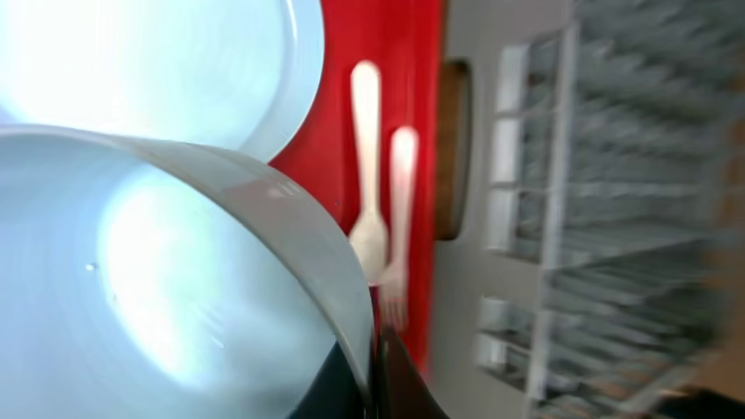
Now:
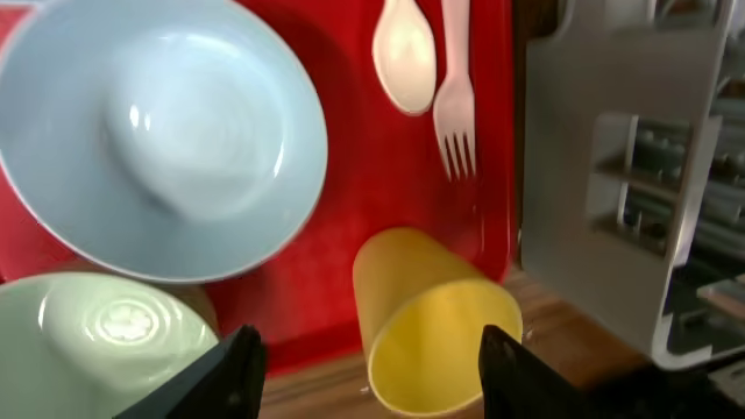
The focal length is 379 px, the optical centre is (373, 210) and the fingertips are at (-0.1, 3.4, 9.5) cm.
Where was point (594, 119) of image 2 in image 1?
[481, 298]
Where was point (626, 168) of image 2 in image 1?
[501, 332]
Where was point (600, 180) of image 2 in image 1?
[486, 339]
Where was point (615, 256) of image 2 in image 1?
[496, 392]
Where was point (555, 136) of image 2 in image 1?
[455, 305]
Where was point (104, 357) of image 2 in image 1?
out of view
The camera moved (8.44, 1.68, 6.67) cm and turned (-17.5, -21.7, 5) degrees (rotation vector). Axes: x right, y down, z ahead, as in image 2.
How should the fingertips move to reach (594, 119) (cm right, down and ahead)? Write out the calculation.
Match in image 1: (481, 298)
Lens distortion: small
Corrected for the turn = (481, 298) rotated by (17.5, 21.7, -5) degrees = (665, 167)
Disparity in x = 665 − 594 = 71 px
Pixels from centre = 665 − 373 = 292 px
Depth = (focal length × move right − pixels from centre × move ahead) / disparity = (379 × 8.44 − 292 × 6.67) / 71 = (3198.76 − 1947.64) / 71 = 1251.12 / 71 = 17.6 cm
Right of the camera ≈ 10.4 cm
Down from the camera ≈ -4.3 cm
From the fingertips = (right, down, depth) − fingertips = (10.4, -4.3, 17.6) − (-0.1, 3.4, 9.5) = (10.5, -7.7, 8.1) cm
Between the fingers? no
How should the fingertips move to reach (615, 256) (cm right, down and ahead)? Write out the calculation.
Match in image 1: (496, 392)
Lens distortion: small
Corrected for the turn = (496, 392) rotated by (17.5, 21.7, -5) degrees = (677, 269)
Disparity in x = 677 − 615 = 62 px
Pixels from centre = 677 − 373 = 304 px
Depth = (focal length × move right − pixels from centre × move ahead) / disparity = (379 × 8.44 − 304 × 6.67) / 62 = (3198.76 − 2027.68) / 62 = 1171.08 / 62 = 18.9 cm
Right of the camera = (x − centre x) × depth / focal length = (615 − 373) × 18.9 / 379 = 12.1 cm
Down from the camera = (y − centre y) × depth / focal length = (256 − 210) × 18.9 / 379 = 2.3 cm
From the fingertips = (right, down, depth) − fingertips = (12.1, 2.3, 18.9) − (-0.1, 3.4, 9.5) = (12.2, -1.1, 9.4) cm
Between the fingers? no
